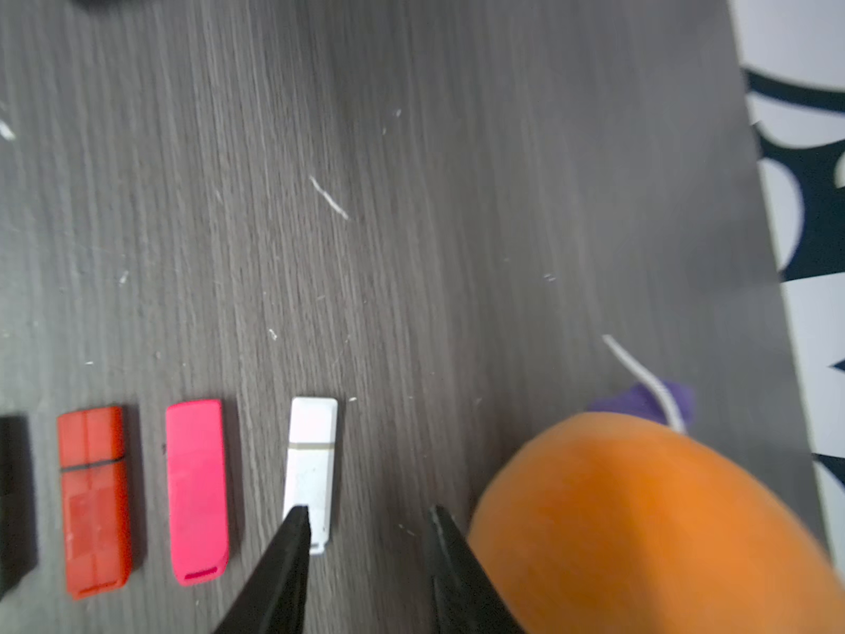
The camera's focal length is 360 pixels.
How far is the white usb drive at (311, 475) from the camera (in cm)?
13.8
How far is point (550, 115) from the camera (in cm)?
20.7
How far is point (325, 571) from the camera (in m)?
0.14
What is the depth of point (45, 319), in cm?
12.3
